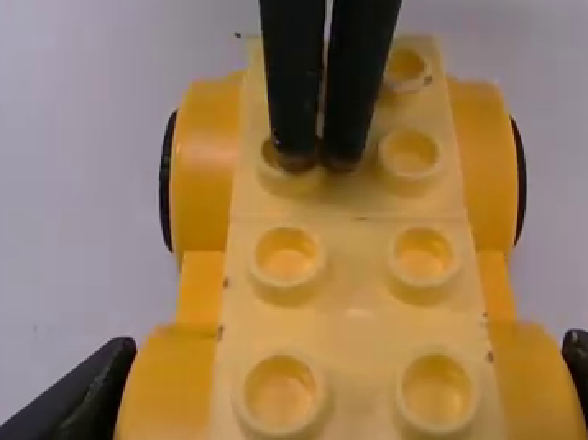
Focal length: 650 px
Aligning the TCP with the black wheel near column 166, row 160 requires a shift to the left.
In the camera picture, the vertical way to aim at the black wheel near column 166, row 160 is up.
